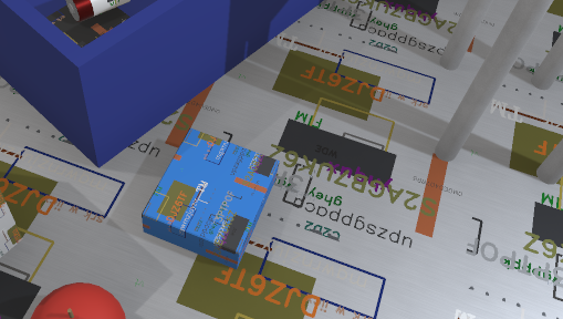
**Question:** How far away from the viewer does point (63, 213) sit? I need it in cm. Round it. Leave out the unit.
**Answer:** 47

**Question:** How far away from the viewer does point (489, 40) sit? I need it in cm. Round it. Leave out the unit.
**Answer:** 63

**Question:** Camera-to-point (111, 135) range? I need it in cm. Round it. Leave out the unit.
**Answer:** 48

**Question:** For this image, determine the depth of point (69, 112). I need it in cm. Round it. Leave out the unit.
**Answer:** 47

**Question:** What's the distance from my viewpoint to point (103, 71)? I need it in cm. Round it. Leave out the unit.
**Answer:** 42

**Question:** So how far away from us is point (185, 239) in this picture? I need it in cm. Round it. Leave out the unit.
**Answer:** 46

